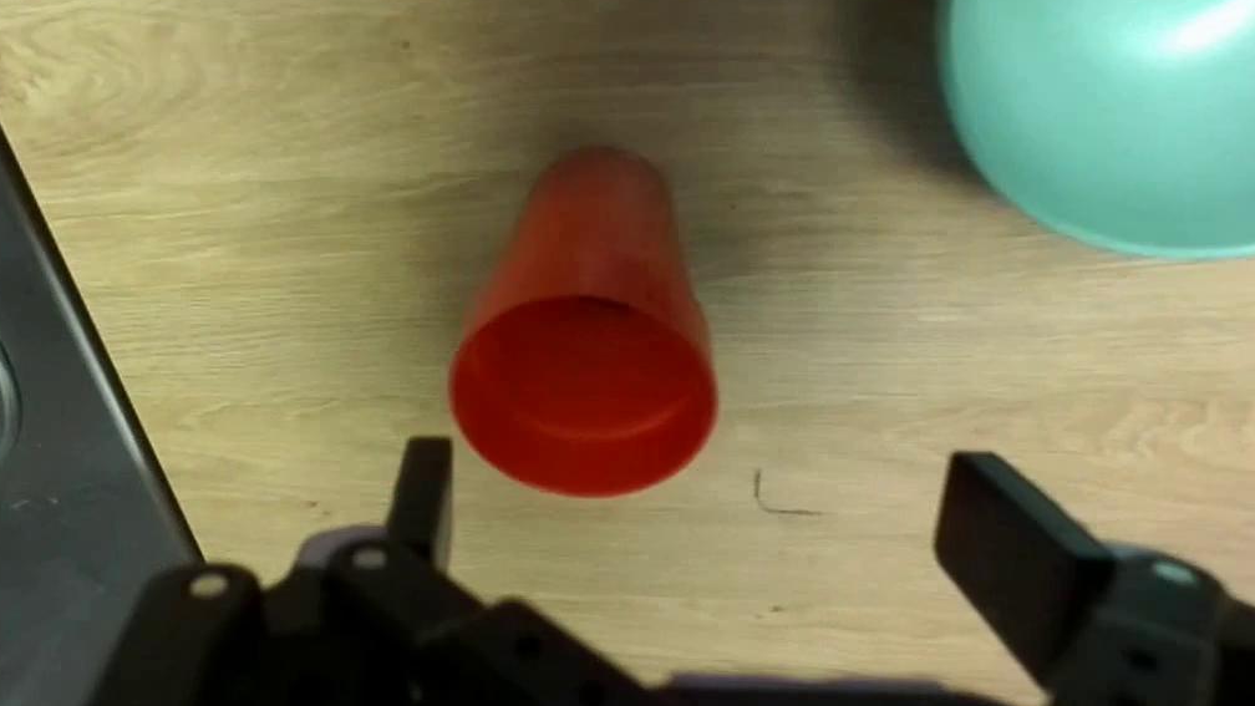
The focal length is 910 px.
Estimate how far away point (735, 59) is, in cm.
29.3
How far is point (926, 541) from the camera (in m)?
0.414
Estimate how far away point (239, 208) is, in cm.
35.3
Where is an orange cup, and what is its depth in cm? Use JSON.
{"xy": [579, 374], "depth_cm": 28.5}
